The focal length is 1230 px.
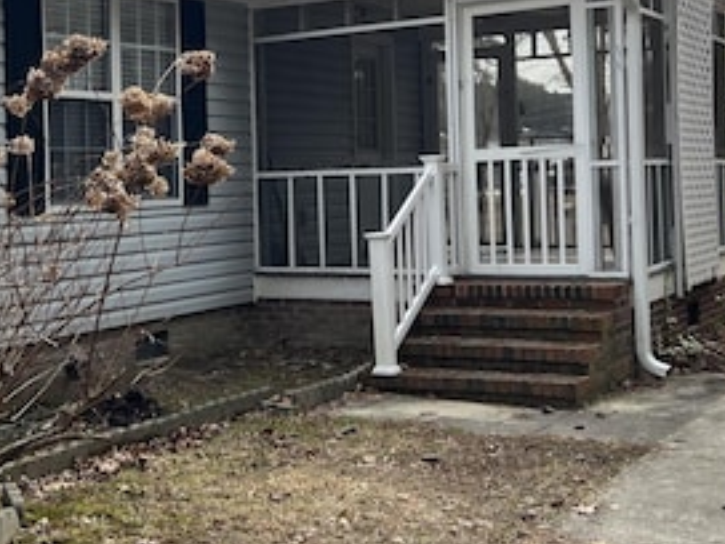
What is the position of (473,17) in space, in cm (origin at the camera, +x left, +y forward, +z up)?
(-86, 971, 200)

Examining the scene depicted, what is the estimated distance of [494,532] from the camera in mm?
5492

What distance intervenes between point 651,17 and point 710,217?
7.86 ft

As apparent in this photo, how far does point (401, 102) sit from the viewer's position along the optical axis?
39.9 feet

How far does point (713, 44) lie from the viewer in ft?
39.7

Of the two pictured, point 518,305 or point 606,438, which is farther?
point 518,305

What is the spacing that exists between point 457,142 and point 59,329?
4.57 m

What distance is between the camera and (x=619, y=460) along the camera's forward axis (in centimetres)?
687

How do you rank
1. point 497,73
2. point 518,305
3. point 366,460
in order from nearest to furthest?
1. point 366,460
2. point 518,305
3. point 497,73

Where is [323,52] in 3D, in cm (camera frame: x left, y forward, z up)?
(34, 1089, 196)

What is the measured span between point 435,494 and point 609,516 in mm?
795

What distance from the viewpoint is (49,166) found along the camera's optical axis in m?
7.93

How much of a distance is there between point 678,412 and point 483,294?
1722 mm

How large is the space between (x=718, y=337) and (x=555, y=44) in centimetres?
286

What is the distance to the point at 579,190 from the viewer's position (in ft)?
30.4

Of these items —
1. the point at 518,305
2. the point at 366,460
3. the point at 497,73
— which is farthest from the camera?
the point at 497,73

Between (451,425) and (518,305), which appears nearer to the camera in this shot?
(451,425)

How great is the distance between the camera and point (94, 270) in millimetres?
8219

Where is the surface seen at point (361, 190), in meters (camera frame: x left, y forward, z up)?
(0.02, 10.49, 0.69)

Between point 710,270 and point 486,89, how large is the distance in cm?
267

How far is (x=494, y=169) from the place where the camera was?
1022 cm

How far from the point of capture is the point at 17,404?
7271 mm

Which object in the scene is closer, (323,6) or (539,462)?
(539,462)
